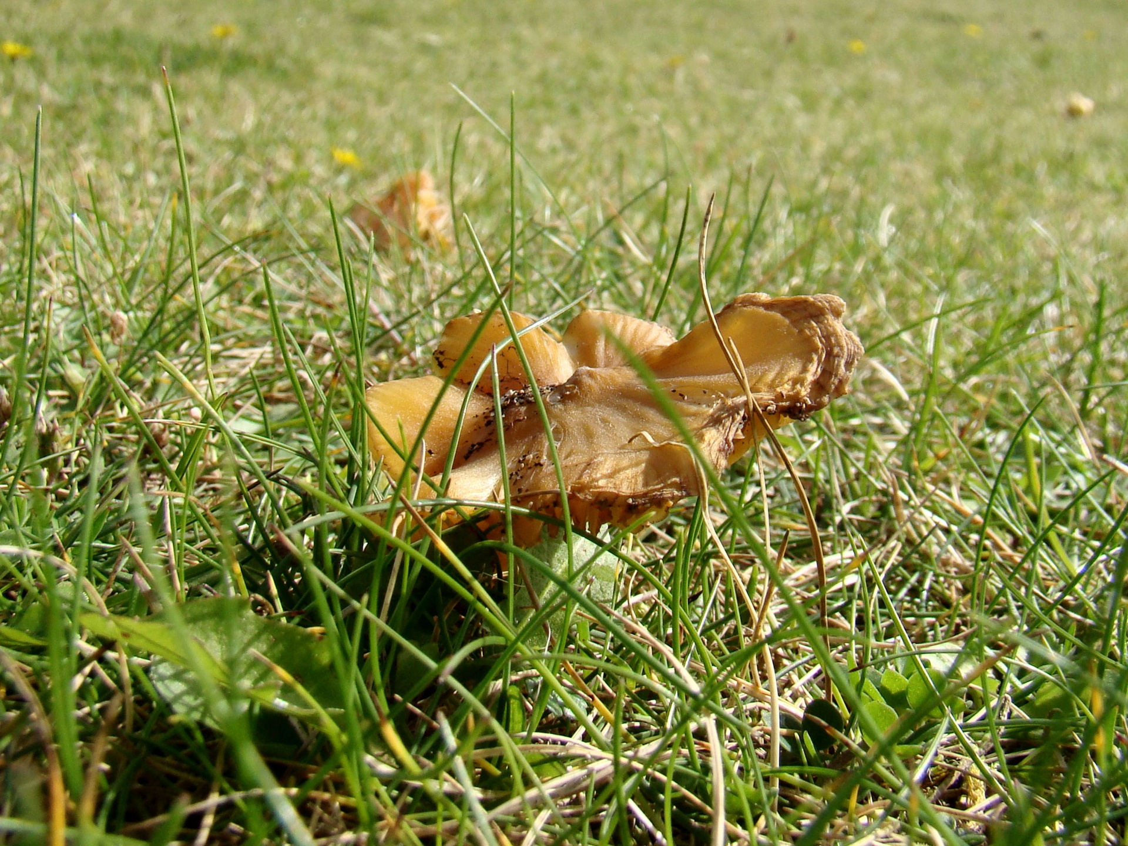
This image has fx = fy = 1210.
Q1. Tell me: the broad green leaf located at column 228, row 657 or the point at column 83, row 385, which is nearer the camera?
A1. The broad green leaf located at column 228, row 657 is closer to the camera.

Q2. Which is the more distant of the point at column 509, row 478 and the point at column 47, row 460?
A2. It would be the point at column 47, row 460.

Q3. Depth reading at the yellow mushroom located at column 614, row 405?
A3. That's 170 millimetres.

Q4. In this picture, how far from the camera is the point at column 422, row 622?
A4. Estimated at 177 millimetres.

Q5. Quick check: how far is the yellow mushroom located at column 614, row 405 from the point at column 509, row 478?
A5. I'd say 18 millimetres.

Q6. Length of the straight line joining the broad green leaf located at column 228, row 657 and the point at column 422, row 622?
A6. The distance is about 32 millimetres.

